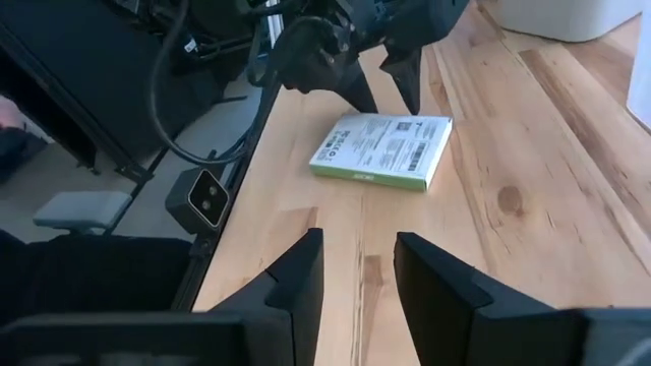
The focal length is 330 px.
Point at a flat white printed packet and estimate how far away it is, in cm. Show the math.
Pixel: (383, 149)
Opposite edges: (326, 137), (441, 154)
Span in pixels = sqrt((441 - 326)**2 + (154 - 137)**2) = 116 px
True span ~ 11.8 cm
Distance from the camera = focal length * true span / span in pixels = 330 * 11.8 / 116 = 33.6 cm
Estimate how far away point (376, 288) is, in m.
0.229
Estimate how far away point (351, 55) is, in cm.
25.9
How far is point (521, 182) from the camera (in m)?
0.255
